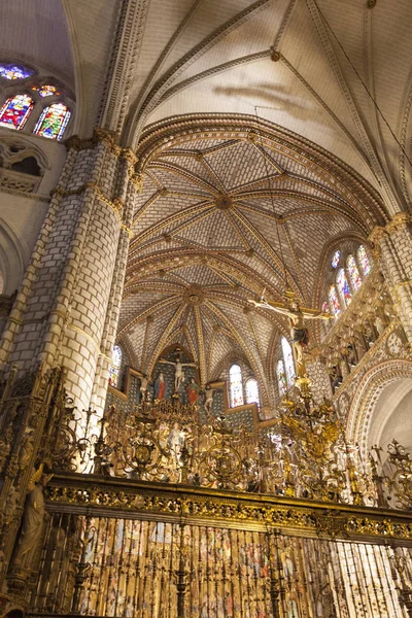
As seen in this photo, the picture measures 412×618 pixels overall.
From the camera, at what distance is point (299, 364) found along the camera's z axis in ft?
29.8

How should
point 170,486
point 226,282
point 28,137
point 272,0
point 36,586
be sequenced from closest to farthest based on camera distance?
point 36,586
point 170,486
point 28,137
point 272,0
point 226,282

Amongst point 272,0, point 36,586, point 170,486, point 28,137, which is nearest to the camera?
point 36,586

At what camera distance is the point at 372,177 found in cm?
1384

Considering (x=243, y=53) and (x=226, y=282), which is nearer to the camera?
(x=243, y=53)

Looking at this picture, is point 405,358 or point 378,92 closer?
point 405,358

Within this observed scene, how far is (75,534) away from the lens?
5.49 metres

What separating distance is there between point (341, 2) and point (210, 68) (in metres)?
3.94

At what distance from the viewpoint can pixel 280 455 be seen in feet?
24.3

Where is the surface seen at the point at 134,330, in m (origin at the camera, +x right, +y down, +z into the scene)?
(-3.13, 0.92, 21.55)

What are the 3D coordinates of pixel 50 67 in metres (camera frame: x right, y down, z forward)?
(-4.42, -6.89, 14.05)

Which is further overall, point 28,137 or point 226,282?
point 226,282

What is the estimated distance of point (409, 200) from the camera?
42.6 ft

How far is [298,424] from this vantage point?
7.53 meters

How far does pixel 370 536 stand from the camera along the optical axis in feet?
20.5

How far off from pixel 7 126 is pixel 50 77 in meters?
2.82

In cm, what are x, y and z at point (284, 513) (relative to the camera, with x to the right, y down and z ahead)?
(96, 250, 602)

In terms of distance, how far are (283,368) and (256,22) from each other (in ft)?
39.1

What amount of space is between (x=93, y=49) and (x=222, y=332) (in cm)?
1313

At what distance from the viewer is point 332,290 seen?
17.0 meters

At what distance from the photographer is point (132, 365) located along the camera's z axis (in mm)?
21062

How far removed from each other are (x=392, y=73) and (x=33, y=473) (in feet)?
46.9

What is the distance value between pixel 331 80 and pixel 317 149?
1915 millimetres
